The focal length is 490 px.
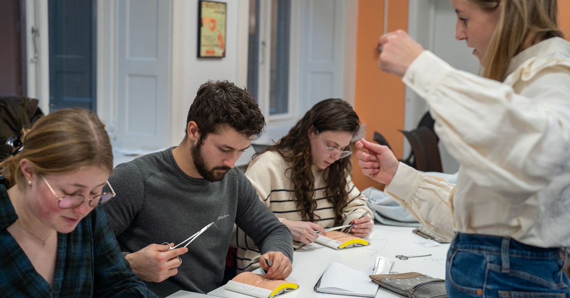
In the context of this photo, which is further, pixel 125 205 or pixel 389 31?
pixel 389 31

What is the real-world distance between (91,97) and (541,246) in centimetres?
318

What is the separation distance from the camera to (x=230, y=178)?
1983 mm

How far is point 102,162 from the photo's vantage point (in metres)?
1.17

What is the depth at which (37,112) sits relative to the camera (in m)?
2.79

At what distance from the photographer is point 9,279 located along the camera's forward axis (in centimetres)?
113

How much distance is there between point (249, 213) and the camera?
2.05 m

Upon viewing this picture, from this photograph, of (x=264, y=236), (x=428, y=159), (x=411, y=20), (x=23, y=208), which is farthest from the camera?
(x=411, y=20)

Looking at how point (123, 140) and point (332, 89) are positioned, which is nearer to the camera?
point (123, 140)

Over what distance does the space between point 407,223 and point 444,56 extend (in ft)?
10.8

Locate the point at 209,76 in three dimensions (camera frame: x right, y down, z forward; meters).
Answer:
(-0.54, -0.52, 3.53)

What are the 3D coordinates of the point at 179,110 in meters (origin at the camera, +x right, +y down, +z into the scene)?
(-0.72, -0.26, 3.35)

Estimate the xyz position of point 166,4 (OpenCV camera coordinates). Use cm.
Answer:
(-77, -94, 319)

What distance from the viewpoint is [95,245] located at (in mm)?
1347

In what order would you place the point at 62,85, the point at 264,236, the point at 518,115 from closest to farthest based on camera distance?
the point at 518,115
the point at 264,236
the point at 62,85

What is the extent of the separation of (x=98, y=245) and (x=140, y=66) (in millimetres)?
2232

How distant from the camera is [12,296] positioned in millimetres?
1129

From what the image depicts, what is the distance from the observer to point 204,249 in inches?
72.1

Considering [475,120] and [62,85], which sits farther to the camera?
[62,85]

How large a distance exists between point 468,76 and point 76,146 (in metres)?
0.84

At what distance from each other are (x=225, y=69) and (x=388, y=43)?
2.85 meters

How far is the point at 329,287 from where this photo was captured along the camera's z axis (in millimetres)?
1627

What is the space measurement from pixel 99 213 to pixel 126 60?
2.27 meters
